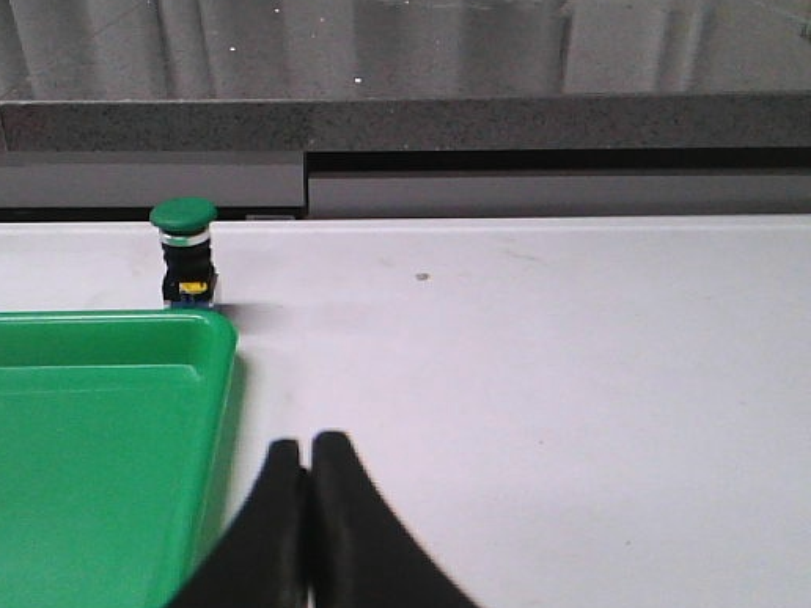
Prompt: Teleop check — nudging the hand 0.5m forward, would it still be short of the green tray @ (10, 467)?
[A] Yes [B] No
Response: B

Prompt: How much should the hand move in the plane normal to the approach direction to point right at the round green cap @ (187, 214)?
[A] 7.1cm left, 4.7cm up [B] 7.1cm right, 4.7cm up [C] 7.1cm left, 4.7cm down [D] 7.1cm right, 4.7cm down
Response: C

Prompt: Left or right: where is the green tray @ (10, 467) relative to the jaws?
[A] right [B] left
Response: B

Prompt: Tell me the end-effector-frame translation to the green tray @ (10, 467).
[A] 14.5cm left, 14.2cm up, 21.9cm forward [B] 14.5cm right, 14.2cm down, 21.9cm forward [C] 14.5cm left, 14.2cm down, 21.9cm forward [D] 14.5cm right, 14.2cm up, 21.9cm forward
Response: C

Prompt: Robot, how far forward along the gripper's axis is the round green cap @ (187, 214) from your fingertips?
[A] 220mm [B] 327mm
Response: B

